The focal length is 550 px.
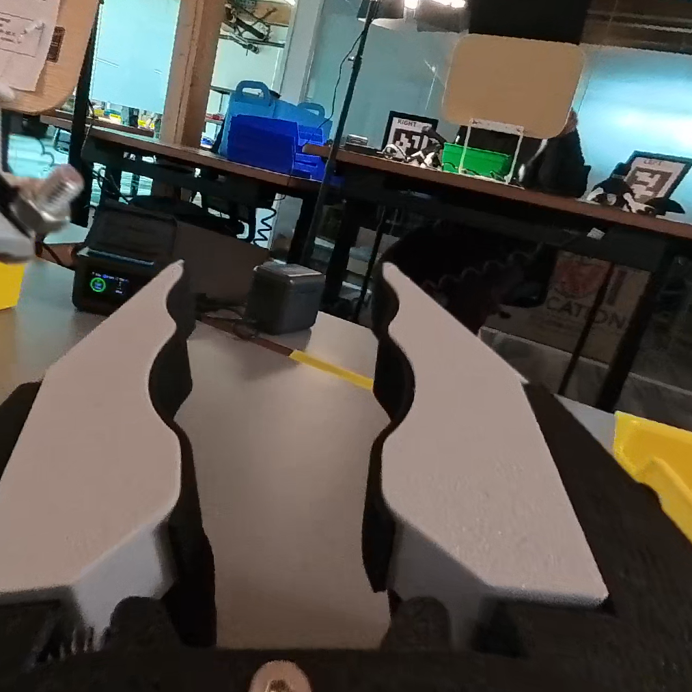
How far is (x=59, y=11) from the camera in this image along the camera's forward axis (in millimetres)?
558

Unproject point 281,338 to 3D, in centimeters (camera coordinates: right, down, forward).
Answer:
(-6.8, -1.0, 52.6)

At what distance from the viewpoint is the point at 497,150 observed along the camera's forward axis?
1706 millimetres

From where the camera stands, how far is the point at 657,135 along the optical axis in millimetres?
3401

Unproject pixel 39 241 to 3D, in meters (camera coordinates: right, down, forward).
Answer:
(-0.364, -0.124, 0.598)

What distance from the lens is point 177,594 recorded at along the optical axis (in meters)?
0.209

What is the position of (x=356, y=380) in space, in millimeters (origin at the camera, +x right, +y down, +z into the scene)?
(4, 27, 480)

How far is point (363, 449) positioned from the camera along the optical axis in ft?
1.194

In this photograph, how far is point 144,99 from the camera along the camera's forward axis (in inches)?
162.50

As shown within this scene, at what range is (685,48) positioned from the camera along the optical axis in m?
3.286

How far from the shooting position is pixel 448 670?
0.055 m

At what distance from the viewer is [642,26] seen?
3331 mm
